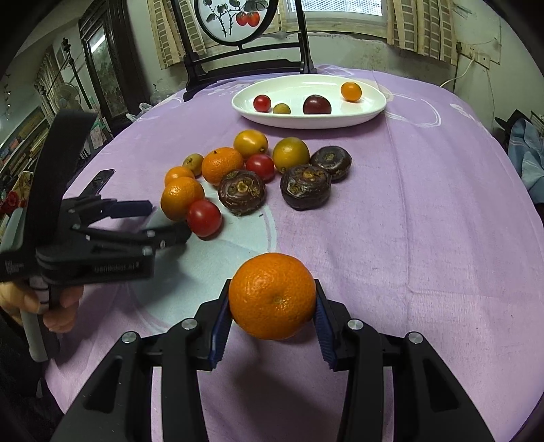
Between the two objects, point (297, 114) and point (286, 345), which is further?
point (297, 114)

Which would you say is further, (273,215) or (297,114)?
(297,114)

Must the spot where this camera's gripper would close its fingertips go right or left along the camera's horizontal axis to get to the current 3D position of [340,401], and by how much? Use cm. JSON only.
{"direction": "right", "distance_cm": 3.9}

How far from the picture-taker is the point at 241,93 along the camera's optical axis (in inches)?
12.75

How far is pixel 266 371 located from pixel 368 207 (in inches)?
5.99

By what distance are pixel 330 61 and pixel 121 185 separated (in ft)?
3.593

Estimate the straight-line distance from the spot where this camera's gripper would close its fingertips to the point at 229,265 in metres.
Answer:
0.048

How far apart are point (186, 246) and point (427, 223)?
0.215 m

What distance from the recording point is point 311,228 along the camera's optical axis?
0.167 meters

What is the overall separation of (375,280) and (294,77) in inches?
16.95

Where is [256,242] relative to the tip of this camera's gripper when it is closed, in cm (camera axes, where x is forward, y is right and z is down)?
(3.9, -1.4, -2.8)

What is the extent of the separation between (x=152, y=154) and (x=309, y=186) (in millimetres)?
288

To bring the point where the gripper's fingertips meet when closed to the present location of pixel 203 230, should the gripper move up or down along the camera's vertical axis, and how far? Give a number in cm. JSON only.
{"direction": "up", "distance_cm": 3.7}

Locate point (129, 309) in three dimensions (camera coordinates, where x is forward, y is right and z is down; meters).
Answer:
(0.144, -0.128, 0.069)

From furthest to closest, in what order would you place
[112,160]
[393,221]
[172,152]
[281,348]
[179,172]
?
[112,160] > [172,152] > [179,172] > [393,221] > [281,348]

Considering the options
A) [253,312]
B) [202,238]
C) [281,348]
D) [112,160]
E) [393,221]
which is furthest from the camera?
[112,160]

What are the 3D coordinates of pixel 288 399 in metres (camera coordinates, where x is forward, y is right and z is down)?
(0.096, 0.009, 0.101)

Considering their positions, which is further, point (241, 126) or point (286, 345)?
point (241, 126)

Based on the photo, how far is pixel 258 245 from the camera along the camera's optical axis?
0.545ft

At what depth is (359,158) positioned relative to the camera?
210 mm

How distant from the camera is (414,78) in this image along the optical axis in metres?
0.654

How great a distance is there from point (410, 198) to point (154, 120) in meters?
0.559

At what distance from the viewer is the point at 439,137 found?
213mm

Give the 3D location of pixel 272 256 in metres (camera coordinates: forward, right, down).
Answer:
(0.102, 0.000, 0.012)

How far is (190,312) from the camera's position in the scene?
139 millimetres

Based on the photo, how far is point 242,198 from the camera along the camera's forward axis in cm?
17.8

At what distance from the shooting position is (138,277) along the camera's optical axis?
111mm
